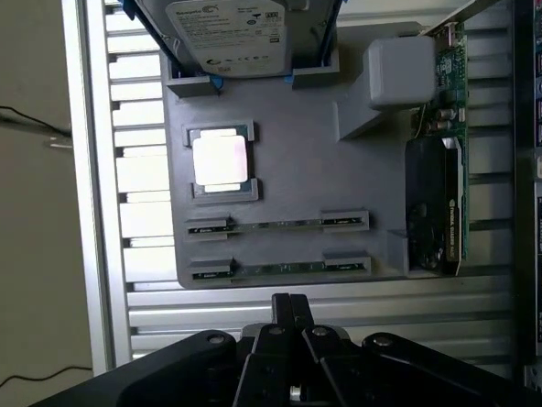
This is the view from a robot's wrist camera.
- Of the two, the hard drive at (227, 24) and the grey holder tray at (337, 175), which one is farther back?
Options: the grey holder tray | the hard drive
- the grey holder tray
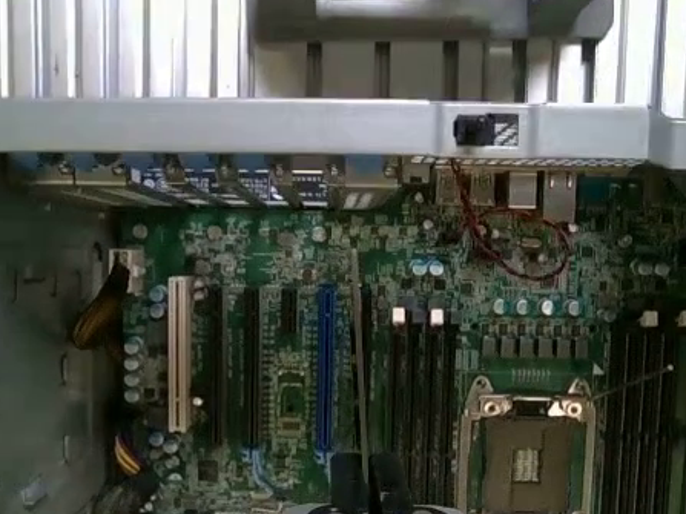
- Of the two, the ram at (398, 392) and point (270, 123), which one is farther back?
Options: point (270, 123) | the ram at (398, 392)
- the ram at (398, 392)
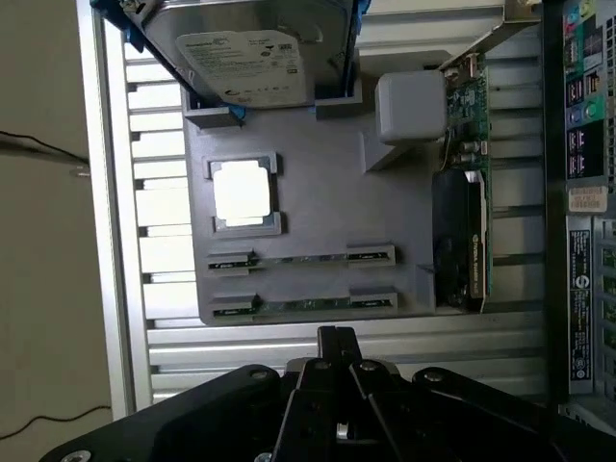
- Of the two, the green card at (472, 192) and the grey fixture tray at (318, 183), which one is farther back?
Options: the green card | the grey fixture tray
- the grey fixture tray
